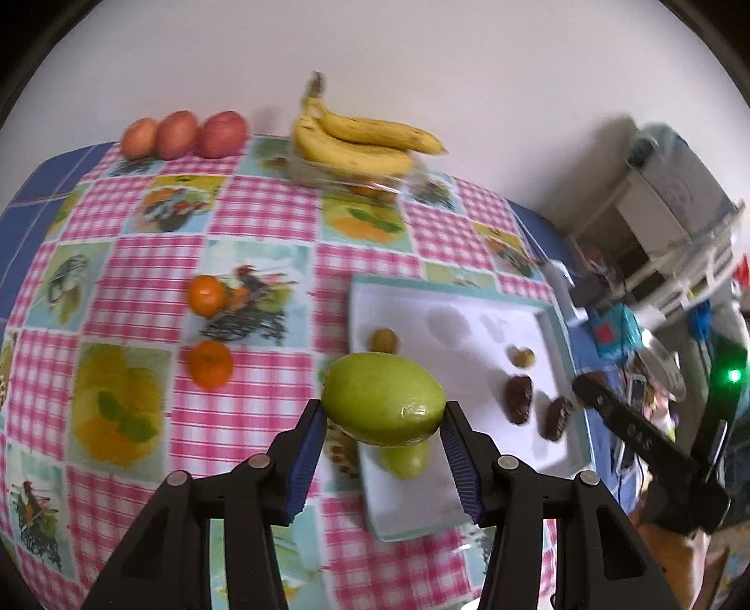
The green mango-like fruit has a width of 5cm.
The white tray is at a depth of 32cm.
